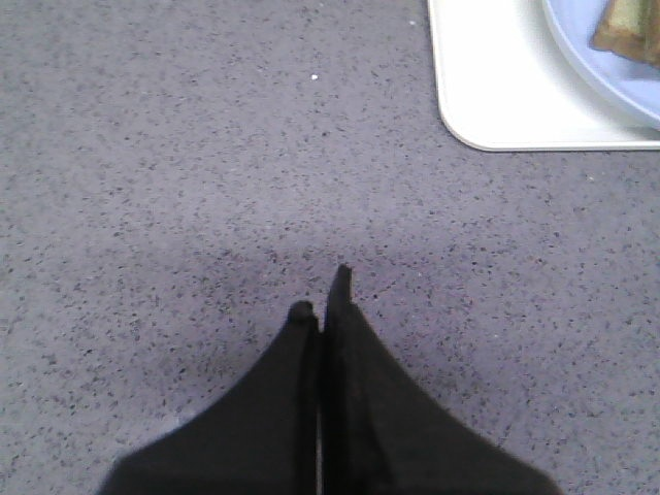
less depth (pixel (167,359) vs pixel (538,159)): pixel (167,359)
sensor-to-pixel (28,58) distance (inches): 14.0
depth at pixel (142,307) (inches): 11.8
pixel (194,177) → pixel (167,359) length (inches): 4.5
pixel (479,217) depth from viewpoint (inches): 12.8
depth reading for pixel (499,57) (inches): 14.3
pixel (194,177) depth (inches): 12.9
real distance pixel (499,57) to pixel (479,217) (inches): 4.9
